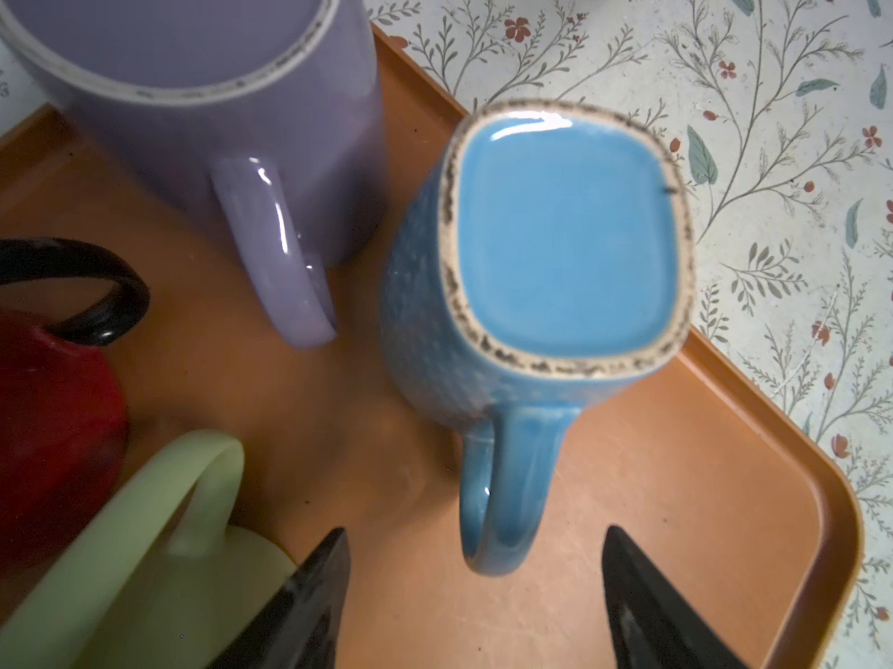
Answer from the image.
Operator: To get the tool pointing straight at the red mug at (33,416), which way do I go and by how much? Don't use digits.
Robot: Left by one hundred twenty-six millimetres; up by nineteen millimetres.
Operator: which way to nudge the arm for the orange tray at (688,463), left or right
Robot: Right.
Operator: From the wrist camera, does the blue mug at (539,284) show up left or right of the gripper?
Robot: Right.
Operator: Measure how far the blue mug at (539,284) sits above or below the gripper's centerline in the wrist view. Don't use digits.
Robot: Up by sixty-five millimetres.
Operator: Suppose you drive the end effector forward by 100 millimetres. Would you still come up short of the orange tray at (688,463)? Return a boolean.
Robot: False
